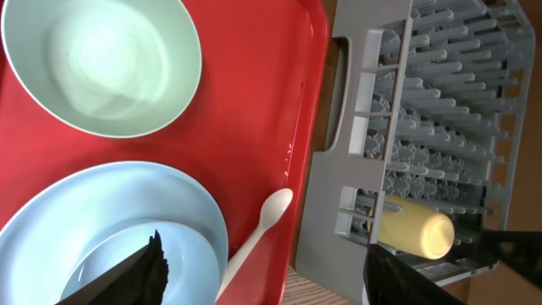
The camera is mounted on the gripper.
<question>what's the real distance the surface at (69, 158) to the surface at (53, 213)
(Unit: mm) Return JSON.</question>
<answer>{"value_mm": 43}</answer>
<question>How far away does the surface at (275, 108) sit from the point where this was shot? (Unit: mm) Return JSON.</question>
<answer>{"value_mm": 337}</answer>
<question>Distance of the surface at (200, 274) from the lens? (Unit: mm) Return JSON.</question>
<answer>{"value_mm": 284}</answer>
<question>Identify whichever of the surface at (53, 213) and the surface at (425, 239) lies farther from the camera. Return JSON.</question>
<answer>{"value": "surface at (425, 239)"}</answer>
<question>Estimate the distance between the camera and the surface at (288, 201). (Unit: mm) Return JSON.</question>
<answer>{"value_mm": 347}</answer>
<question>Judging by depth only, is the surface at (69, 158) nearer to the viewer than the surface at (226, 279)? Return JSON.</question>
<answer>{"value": true}</answer>
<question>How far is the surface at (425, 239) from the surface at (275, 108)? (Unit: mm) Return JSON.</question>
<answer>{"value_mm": 233}</answer>
